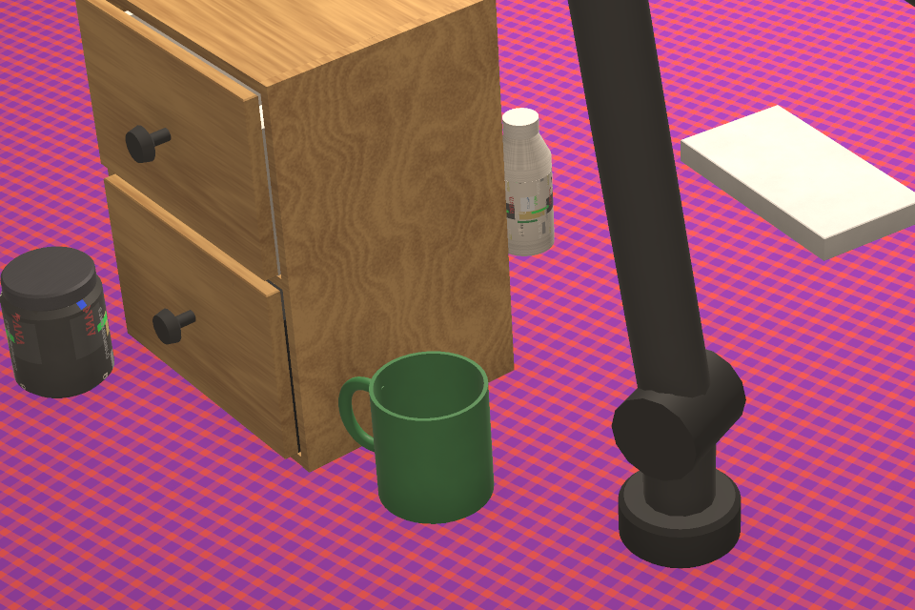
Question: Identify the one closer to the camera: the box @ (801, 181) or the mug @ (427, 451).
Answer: the mug

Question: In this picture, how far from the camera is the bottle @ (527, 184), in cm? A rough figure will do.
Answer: 199 centimeters

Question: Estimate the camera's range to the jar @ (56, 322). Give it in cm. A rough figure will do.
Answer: 184 centimeters

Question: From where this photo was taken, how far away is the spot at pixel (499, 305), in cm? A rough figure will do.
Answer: 185 centimeters

